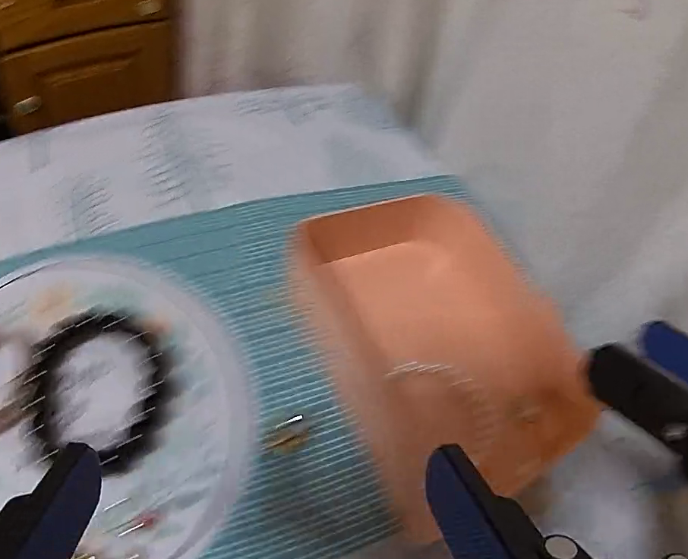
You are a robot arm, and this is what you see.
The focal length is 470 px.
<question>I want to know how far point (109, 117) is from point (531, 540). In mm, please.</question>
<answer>Approximately 408 mm</answer>
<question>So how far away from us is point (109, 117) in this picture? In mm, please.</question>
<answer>Approximately 349 mm</answer>
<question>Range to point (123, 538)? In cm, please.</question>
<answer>Approximately 17.1 cm</answer>
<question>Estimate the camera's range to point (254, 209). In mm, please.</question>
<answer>Approximately 314 mm</answer>
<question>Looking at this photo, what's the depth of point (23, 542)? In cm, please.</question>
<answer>Approximately 5.8 cm</answer>
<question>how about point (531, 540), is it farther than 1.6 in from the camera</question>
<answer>Yep</answer>
